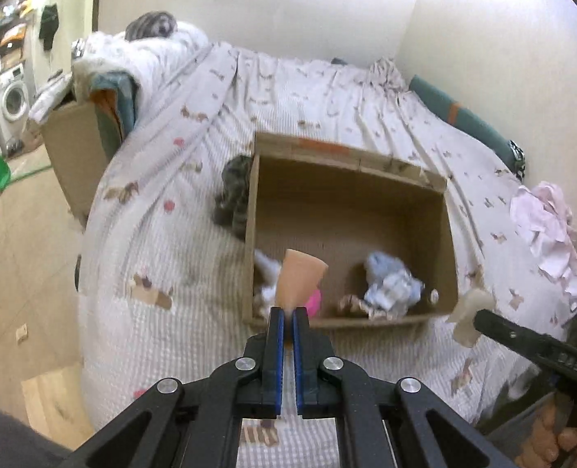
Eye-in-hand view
How far does the camera sit from the peach soft cone seen at (300, 278)? A rough figure will do. Don't use digits.
Five inches.
What distance separates the open brown cardboard box seen at (447, 252) from the camera? A rough figure will do. Don't use digits.
Twelve inches.
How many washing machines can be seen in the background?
One
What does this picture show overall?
A view past dark gripper fingers shows an open brown box holding a few soft-looking items, set on a pale patterned cover in a room with a washing machine in the background.
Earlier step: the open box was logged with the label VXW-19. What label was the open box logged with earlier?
The open box was logged with the label VXW-19.
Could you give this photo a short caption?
A robot gripper reaches over an open cardboard box of soft items on a patterned cover.
